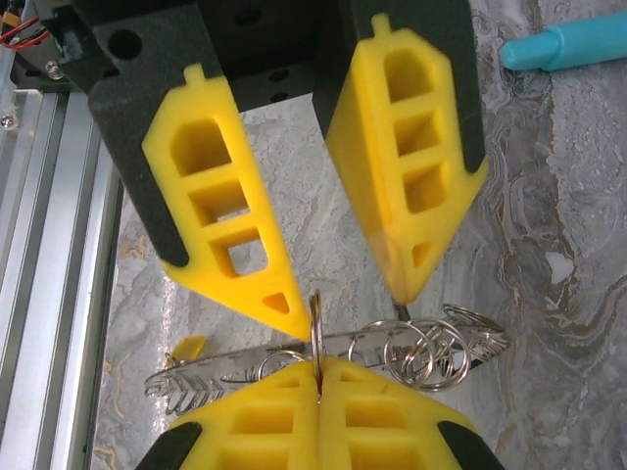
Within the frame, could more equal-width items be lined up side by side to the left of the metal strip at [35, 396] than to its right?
no

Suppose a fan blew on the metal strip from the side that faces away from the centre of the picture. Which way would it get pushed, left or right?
right

